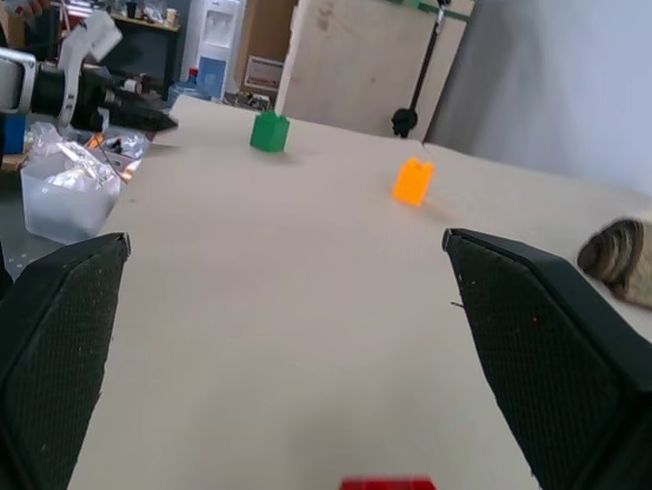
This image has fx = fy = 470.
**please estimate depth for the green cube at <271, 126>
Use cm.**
54.5 centimetres from the camera.

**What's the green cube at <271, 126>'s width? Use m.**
It measures about 0.040 metres.

